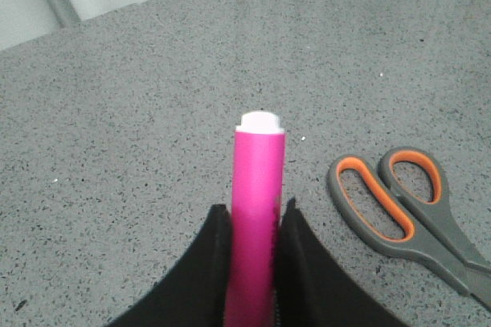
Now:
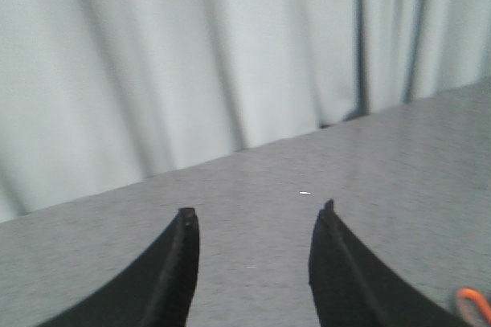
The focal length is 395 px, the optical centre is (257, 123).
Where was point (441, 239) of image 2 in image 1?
[324, 100]
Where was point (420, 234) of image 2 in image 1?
[299, 98]
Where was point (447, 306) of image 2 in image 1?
[324, 182]
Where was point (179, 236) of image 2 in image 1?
on the gripper
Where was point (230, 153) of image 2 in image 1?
[57, 29]
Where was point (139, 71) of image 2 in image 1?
out of view
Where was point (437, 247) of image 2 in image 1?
[318, 111]
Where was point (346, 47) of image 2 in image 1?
out of view
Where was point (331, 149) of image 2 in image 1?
[197, 9]
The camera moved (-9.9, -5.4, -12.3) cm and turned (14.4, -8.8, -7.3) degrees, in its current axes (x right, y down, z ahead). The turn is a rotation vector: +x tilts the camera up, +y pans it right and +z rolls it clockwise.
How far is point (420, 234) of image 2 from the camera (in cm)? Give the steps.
Same point in image 1: (299, 98)
Lens distortion: small
Without the rotation = (299, 98) rotated by (-14.4, 8.8, 7.3) degrees = (360, 209)
Shift in x = 360 - 420 = -60 px
Pixels from centre = 360 - 257 = 103 px
Depth = (focal length * move right - pixels from centre * move ahead) / shift = (395 * (-9.9) - 103 * (-12.3)) / (-60) = (-3910.5 - (-1266.9)) / (-60) = -2643.6 / (-60) = 44.1 cm
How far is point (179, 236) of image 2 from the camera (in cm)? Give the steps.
Same point in image 1: it moves with the camera, so can't triangulate
Estimated depth ≈ 9.2 cm
